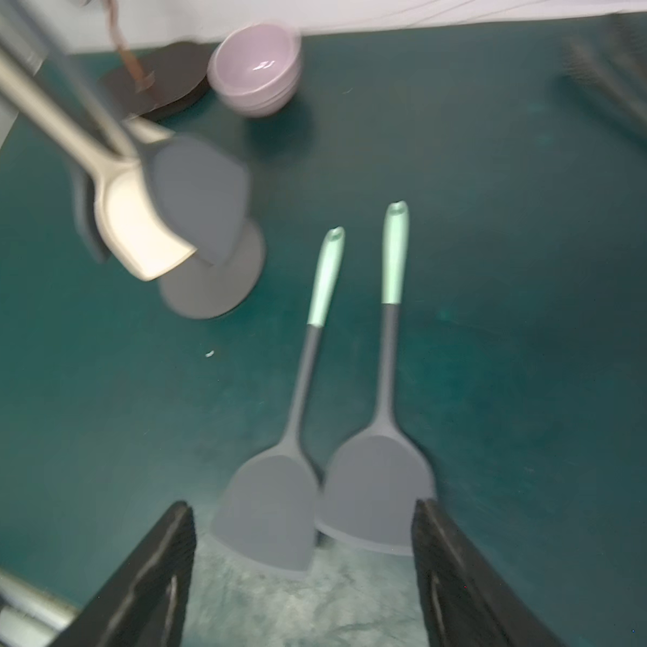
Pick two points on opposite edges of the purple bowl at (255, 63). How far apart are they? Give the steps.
True size ≈ 12.1 cm
Edge pixels: (208, 69), (300, 69)
Size in pixels = 300 − 208 = 92 px
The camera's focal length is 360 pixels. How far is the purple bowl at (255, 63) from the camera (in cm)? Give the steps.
Distance from the camera = focal length × true size / size in pixels = 360 × 12.1 / 92 = 47.3 cm
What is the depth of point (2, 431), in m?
0.454
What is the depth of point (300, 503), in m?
0.324
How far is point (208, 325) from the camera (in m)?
0.433
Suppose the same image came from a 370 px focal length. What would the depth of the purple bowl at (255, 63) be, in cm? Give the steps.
Distance from the camera = focal length × true size / size in pixels = 370 × 12.1 / 92 = 48.7 cm
